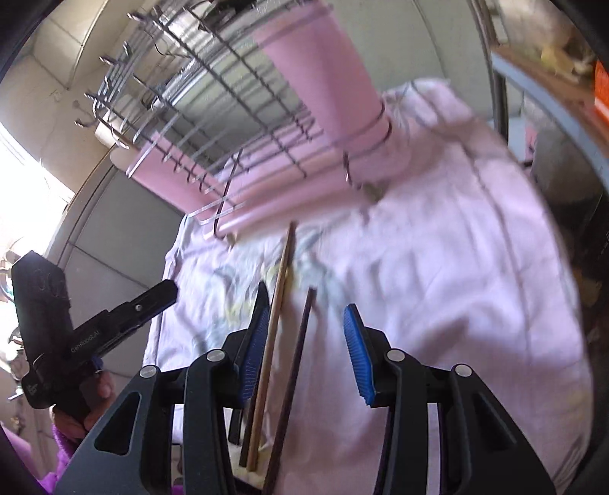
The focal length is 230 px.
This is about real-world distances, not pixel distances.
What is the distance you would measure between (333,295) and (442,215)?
10.4 centimetres

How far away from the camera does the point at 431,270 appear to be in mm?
140

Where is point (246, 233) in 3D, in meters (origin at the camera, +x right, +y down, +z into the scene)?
(-0.073, -0.021, 0.281)

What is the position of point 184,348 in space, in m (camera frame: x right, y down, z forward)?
(-0.153, 0.123, 0.248)

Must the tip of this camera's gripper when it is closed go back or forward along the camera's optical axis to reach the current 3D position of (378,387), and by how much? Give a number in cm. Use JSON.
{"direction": "back", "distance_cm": 6.4}

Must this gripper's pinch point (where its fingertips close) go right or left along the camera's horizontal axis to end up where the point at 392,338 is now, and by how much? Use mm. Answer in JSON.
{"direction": "right", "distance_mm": 55}

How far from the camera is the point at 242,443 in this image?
0.145m

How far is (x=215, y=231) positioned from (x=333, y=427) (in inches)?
9.30

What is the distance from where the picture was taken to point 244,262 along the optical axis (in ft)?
0.828

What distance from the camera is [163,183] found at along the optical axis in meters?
0.221

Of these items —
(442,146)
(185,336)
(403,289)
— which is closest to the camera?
(403,289)

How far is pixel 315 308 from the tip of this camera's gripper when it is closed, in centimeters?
5.2

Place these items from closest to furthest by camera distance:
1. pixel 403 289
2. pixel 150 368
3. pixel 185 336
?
pixel 150 368 < pixel 403 289 < pixel 185 336

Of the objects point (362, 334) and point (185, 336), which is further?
point (185, 336)

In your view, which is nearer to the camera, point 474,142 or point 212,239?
point 474,142

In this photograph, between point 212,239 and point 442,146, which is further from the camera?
point 212,239

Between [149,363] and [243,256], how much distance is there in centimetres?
23.7

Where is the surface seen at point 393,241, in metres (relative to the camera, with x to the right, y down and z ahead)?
(0.066, -0.007, 0.168)

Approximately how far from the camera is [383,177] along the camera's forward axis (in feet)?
0.576

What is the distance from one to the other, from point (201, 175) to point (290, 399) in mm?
246

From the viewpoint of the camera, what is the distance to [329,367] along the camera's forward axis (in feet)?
0.495

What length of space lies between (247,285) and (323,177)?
0.131 m

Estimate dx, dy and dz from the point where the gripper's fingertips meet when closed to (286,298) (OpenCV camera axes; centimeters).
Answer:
(-1.8, 0.5, 7.1)

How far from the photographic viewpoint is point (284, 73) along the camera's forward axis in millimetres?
124

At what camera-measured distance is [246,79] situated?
701 millimetres

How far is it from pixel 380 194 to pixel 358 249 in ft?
0.188

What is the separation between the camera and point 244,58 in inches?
24.14
